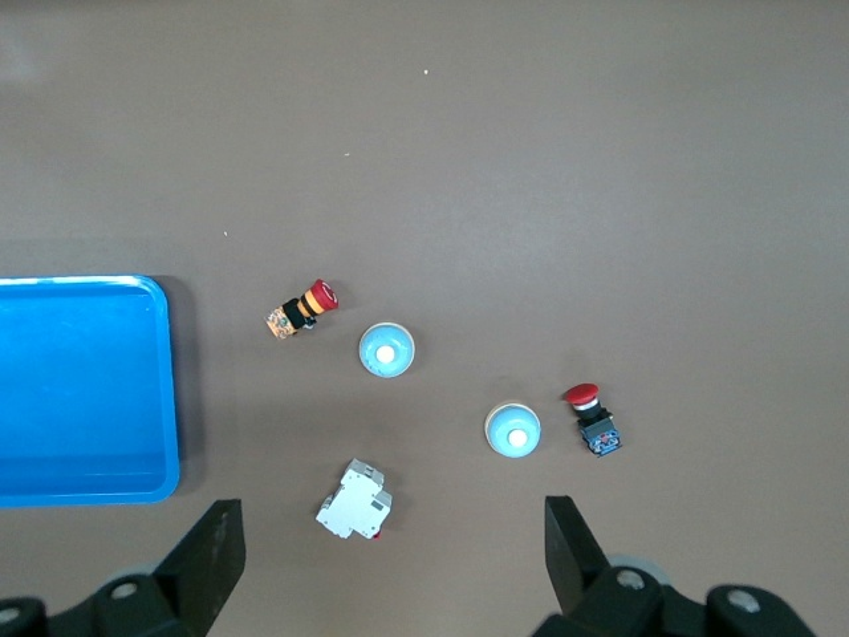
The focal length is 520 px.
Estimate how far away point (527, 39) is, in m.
0.570
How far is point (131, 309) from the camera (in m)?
0.597
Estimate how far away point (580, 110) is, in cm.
57.7
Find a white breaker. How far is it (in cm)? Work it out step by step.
Location: (358, 507)
Edge pixels: (341, 537), (375, 469)
Apparent size = sqrt((375 - 341)^2 + (537 - 469)^2) = 76 px
Physical size: about 8.4 cm
Distance from the camera = focal length * physical size / apparent size = 520 * 8.4 / 76 = 57.5 cm
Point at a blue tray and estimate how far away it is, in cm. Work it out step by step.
Location: (86, 381)
Edge pixels: (83, 276), (90, 503)
Apparent size = sqrt((90 - 83)^2 + (503 - 276)^2) = 227 px
Physical size: about 26.3 cm
Distance from the camera = focal length * physical size / apparent size = 520 * 26.3 / 227 = 60.2 cm
